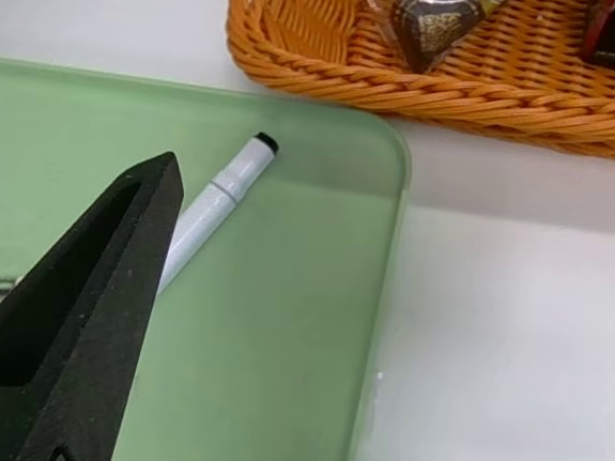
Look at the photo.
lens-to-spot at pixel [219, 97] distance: 38.1 cm
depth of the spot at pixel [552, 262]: 33.6 cm
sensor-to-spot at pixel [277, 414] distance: 32.4 cm
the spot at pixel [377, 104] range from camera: 28.2 cm
